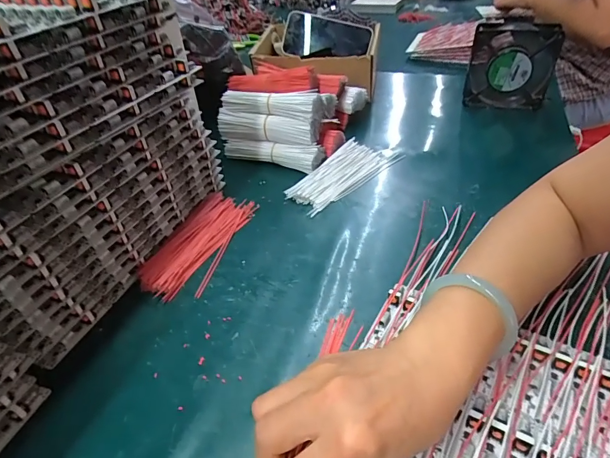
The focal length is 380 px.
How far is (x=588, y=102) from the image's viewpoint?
979 millimetres

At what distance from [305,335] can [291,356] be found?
2.2cm

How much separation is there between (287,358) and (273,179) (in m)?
0.282

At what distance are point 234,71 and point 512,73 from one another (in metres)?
0.440

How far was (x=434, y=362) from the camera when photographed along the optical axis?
23.4cm

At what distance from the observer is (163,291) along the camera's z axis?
0.382 metres

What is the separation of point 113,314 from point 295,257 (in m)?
0.187

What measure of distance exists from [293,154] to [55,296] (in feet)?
1.075

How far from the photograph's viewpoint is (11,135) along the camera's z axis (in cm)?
26.5

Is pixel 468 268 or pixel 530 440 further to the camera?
pixel 468 268

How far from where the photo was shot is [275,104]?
0.529 meters

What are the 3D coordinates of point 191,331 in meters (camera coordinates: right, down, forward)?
(-0.104, 0.093, 0.350)

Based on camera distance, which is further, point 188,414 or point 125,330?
point 125,330

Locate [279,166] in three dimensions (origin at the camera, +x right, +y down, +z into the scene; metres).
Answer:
(-0.038, -0.091, 0.564)

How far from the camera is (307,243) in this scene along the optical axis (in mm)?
429

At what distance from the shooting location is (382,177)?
0.515 m

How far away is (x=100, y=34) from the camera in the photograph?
315 mm

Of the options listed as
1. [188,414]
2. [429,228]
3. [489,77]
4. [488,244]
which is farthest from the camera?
[489,77]

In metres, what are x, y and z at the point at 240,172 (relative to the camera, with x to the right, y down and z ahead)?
(-0.095, -0.082, 0.565)

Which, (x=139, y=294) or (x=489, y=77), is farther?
(x=489, y=77)

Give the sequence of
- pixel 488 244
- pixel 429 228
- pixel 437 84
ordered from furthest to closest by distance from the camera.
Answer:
pixel 437 84 → pixel 429 228 → pixel 488 244

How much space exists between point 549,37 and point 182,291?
61.0cm

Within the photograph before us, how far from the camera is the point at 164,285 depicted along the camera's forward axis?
0.385 m
